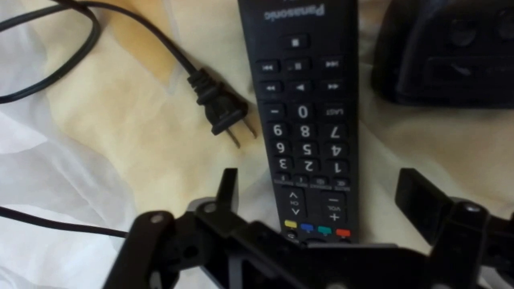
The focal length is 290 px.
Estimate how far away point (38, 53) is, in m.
0.176
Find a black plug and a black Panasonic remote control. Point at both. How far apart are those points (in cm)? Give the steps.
Black plug: pixel (225, 106), depth ~ 16.6 cm
Black Panasonic remote control: pixel (300, 31), depth ~ 12.3 cm
Gap across the image ~ 4.4 cm
Depth gap = 16.6 - 12.3 = 4.3 cm
Straight-line distance = sqrt(gap across the image**2 + depth gap**2) = sqrt(4.4**2 + 4.3**2) = 6.2 cm
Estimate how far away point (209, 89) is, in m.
0.162
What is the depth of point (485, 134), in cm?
15.3
